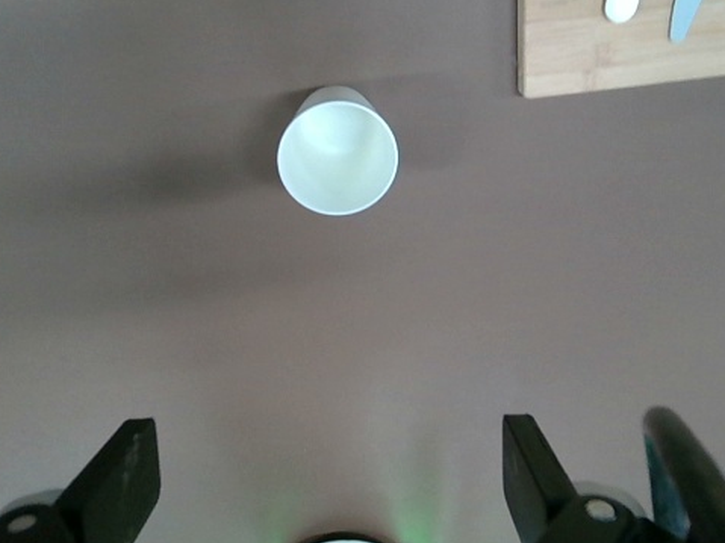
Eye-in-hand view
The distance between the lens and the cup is 0.438 m.
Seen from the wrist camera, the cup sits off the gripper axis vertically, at 0.074 m up.
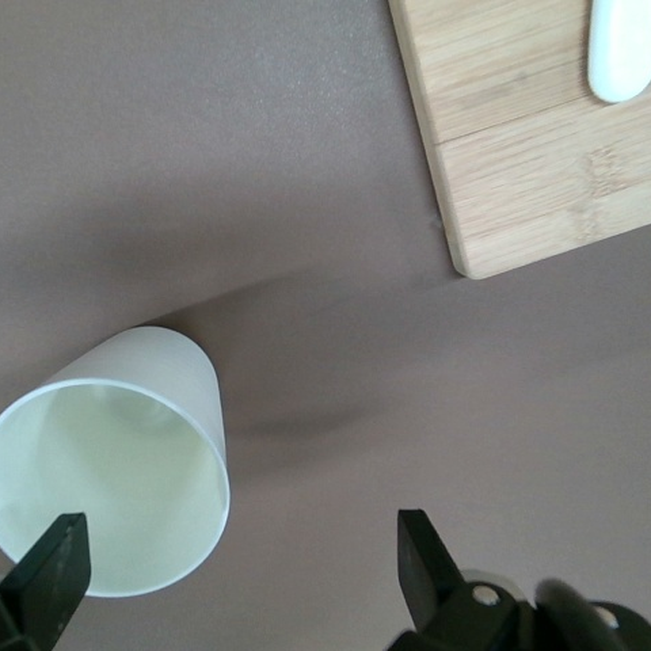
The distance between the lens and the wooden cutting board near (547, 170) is 0.196 m.
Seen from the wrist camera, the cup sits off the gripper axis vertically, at 0.004 m up.
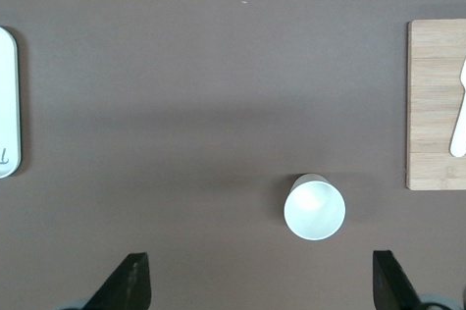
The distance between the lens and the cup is 0.541 m.
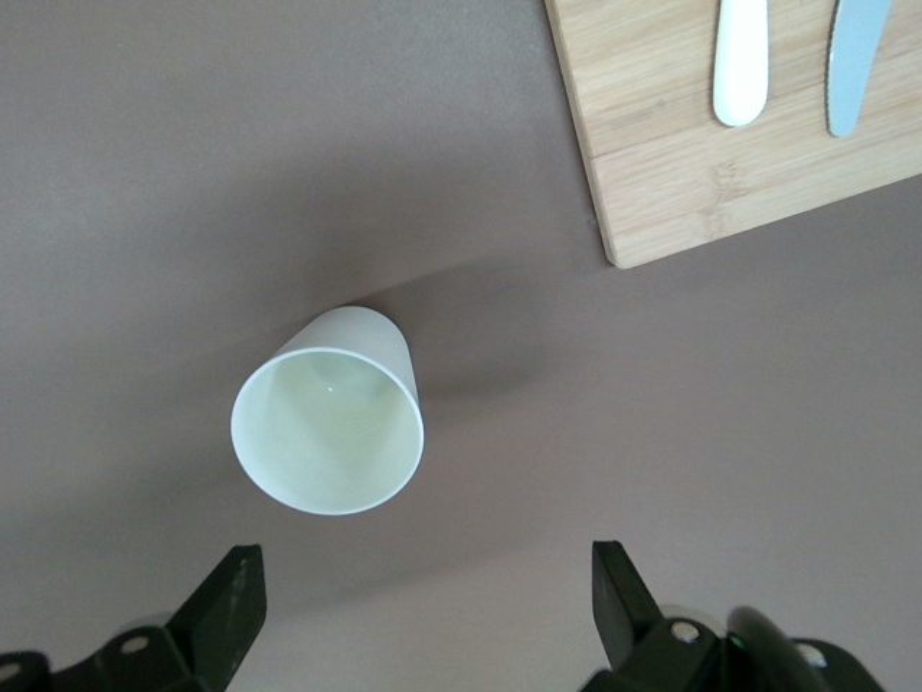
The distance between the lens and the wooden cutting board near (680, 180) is 0.254 m.
